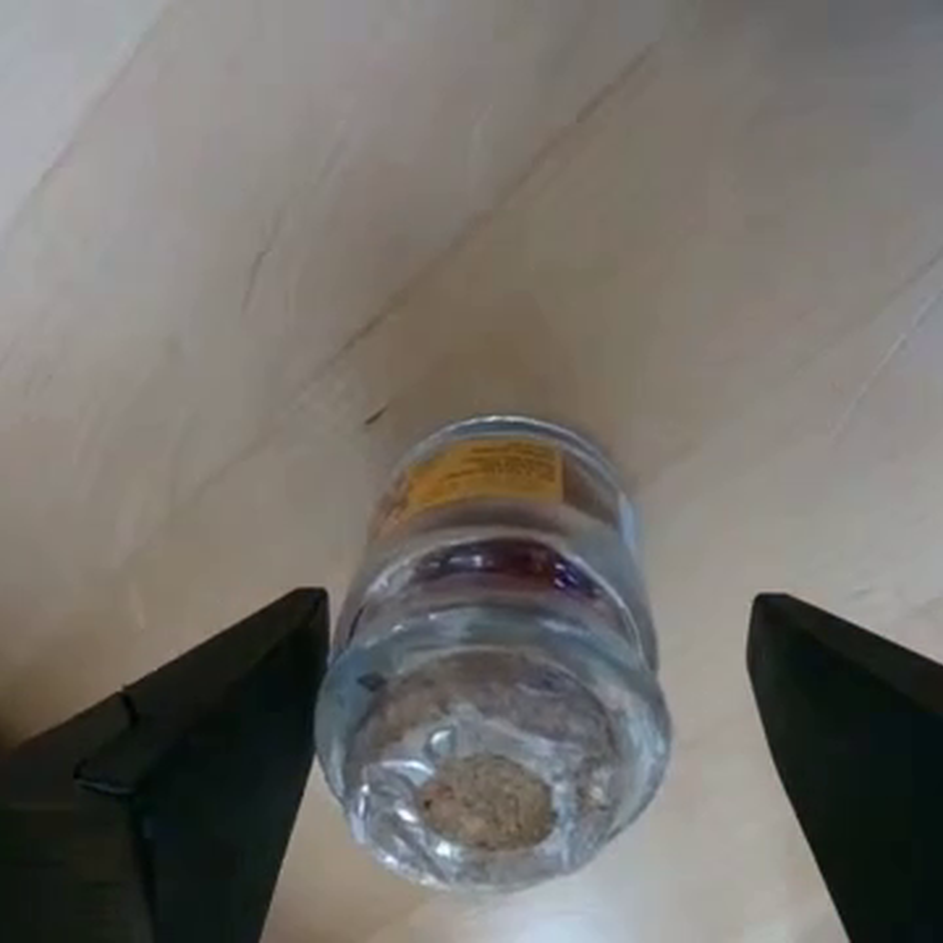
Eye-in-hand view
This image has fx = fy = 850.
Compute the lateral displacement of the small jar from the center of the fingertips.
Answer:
6 millimetres left
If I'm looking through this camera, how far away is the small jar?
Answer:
84 millimetres
